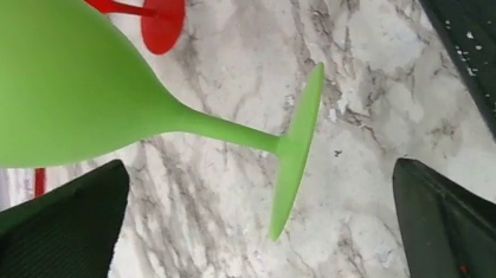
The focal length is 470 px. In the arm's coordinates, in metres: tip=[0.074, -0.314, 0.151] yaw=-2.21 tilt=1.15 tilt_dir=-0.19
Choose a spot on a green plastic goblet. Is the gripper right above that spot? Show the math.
Green plastic goblet: at (20, 77)
Spot straight below the gripper: (448, 162)
Error right in the image ≈ -0.061 m
Error up in the image ≈ 0.032 m
Image right, in the arm's axes = (cos(yaw), sin(yaw)) = (cos(-2.21), sin(-2.21)) = (-0.597, -0.803)
Image up, in the arm's axes = (-sin(yaw), cos(yaw)) = (0.803, -0.597)
Move = error right * image right + error up * image up = -0.061 * (-0.597, -0.803) + 0.032 * (0.803, -0.597) = (0.062, 0.030) m
Goal = tip + move = (0.074, -0.314) + (0.062, 0.030) = (0.136, -0.284) m
Distance to move = sqrt(0.062^2 + 0.030^2) = 0.069 m
Lined up (within 0.02 m)? 0.069 >= 0.02, so no
